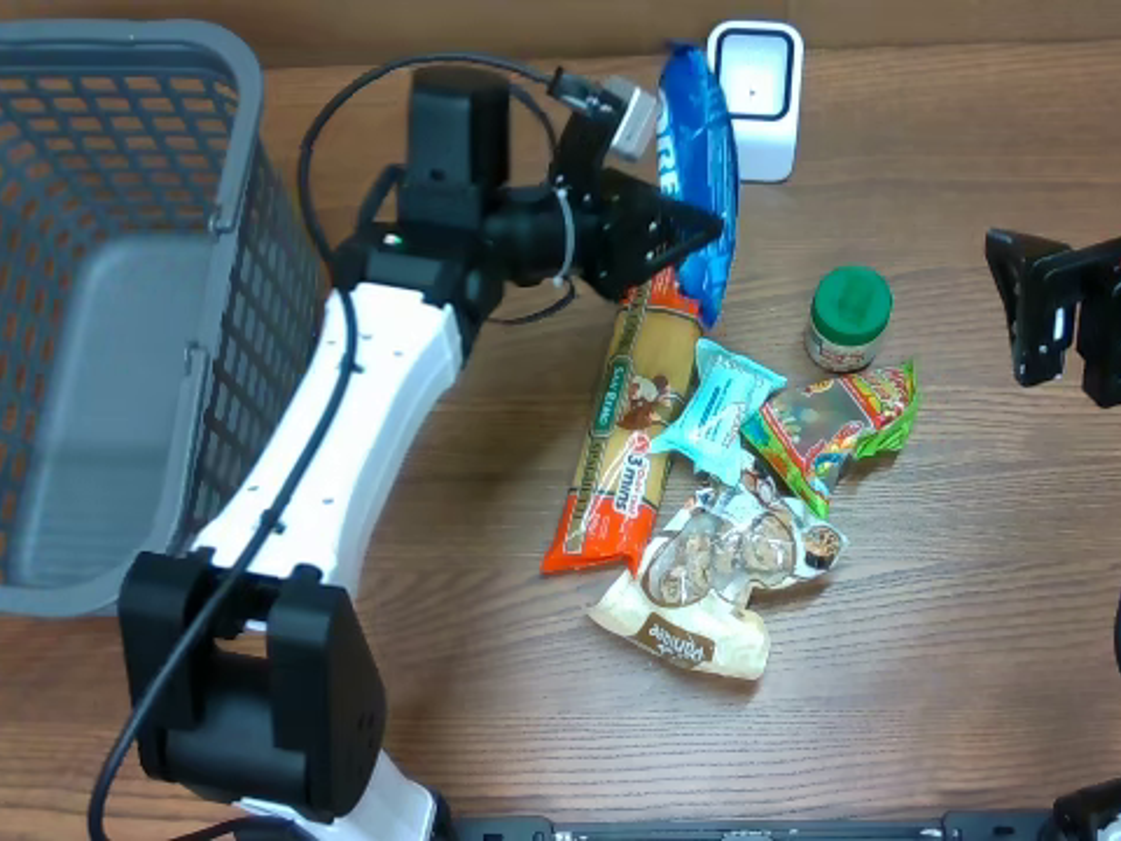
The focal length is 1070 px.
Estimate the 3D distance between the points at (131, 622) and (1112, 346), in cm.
42.0
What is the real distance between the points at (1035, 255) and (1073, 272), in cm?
1.9
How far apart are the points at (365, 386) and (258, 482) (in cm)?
6.9
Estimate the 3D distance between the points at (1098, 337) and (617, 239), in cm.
31.0
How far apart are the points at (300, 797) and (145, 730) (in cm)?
7.2
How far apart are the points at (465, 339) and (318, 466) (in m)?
0.14
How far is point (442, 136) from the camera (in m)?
0.59
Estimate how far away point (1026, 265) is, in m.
0.45
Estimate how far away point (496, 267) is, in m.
0.61
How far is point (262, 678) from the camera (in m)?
0.48
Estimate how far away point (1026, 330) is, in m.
0.46
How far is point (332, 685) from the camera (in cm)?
43.9
